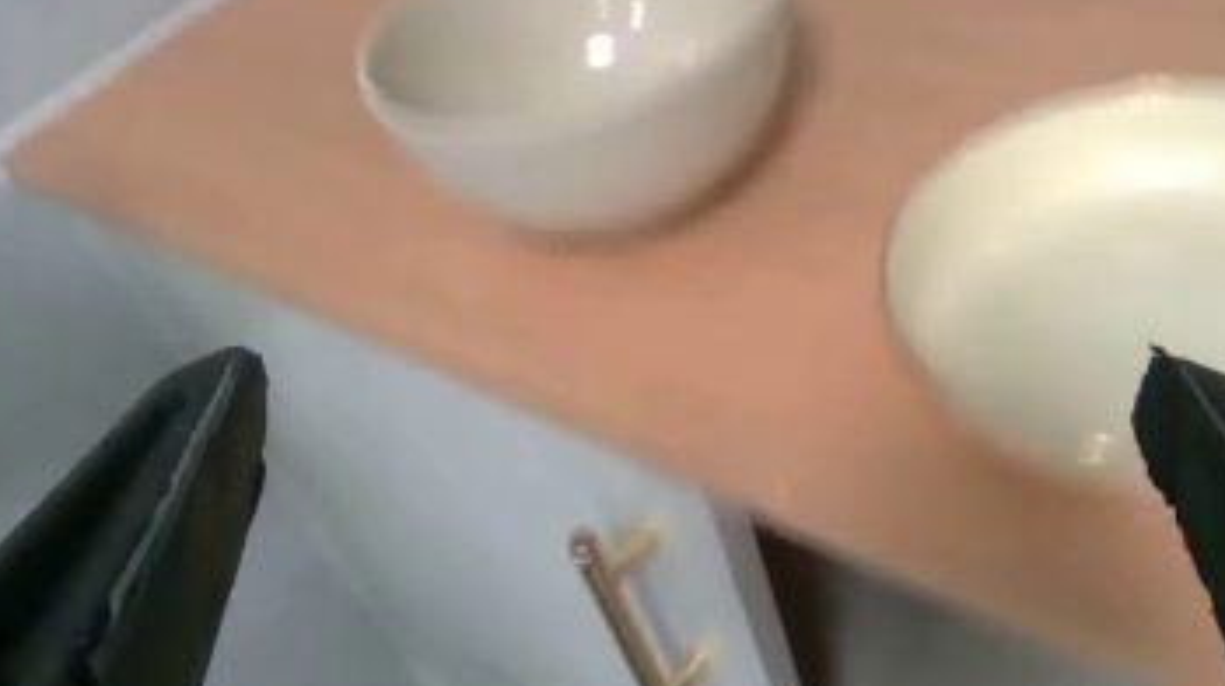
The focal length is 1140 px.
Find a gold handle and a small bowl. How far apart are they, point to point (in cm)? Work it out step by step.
Gold handle: pixel (603, 568), depth ≈ 41.0 cm
Small bowl: pixel (572, 64), depth ≈ 43.2 cm
Difference in the image plane ≈ 18.9 cm
Depth difference = 43.2 - 41.0 = 2.2 cm
Total distance = √(difference in the image plane² + depth difference²) = √(18.9² + 2.2²) = 19.0 cm
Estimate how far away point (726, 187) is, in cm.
37.8
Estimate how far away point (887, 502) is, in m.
0.274
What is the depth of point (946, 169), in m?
0.325
